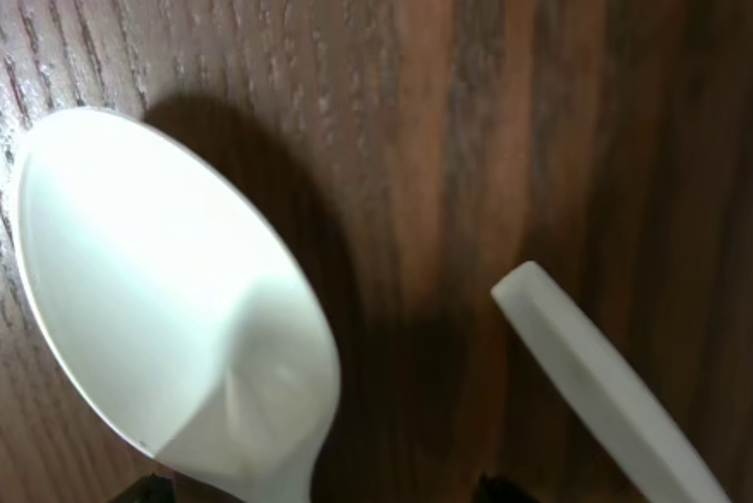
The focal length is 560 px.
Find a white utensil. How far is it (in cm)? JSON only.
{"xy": [616, 406], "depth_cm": 9.8}
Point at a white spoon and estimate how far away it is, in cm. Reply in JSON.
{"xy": [174, 303], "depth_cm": 8.0}
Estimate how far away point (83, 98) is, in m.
0.076
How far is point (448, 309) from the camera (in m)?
0.090
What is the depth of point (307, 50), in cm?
7.5
